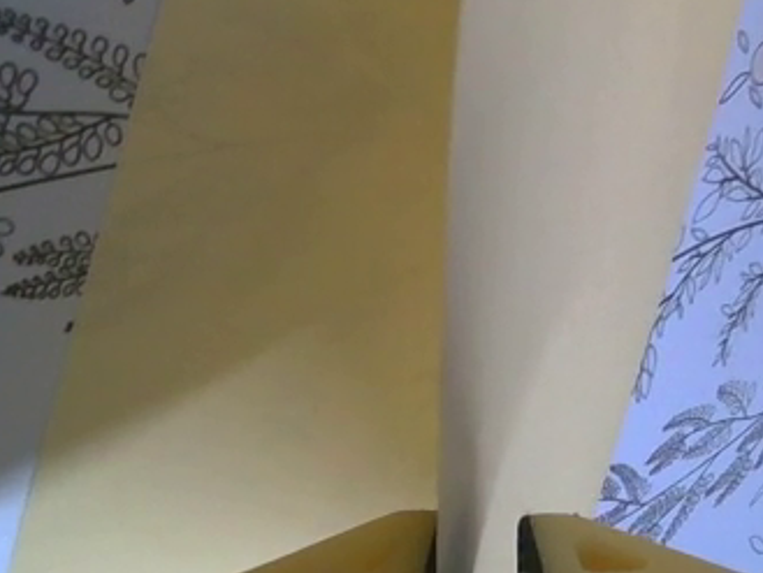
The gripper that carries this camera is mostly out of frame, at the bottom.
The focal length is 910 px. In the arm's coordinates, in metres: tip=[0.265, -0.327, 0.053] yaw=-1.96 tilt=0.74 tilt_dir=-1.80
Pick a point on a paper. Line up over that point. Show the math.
Paper: pixel (253, 388)
Going straight down, the gripper lands at: (293, 411)
Error right in the picture ≈ -0.005 m
Error up in the picture ≈ 0.005 m
Picture right, in the arm's axes = (cos(yaw), sin(yaw)) = (cos(-1.96), sin(-1.96)) = (-0.379, -0.925)
Picture up, in the arm's axes = (-sin(yaw), cos(yaw)) = (0.925, -0.379)
Move = error right × picture right + error up × picture up = -0.005 × (-0.379, -0.925) + 0.005 × (0.925, -0.379) = (0.007, 0.003) m
Goal = tip + move = (0.265, -0.327) + (0.007, 0.003) = (0.272, -0.324) m
Distance to move = √(0.007² + 0.003²) = 0.008 m
Lined up before moving (within 0.02 m)? 0.008 < 0.02, so yes
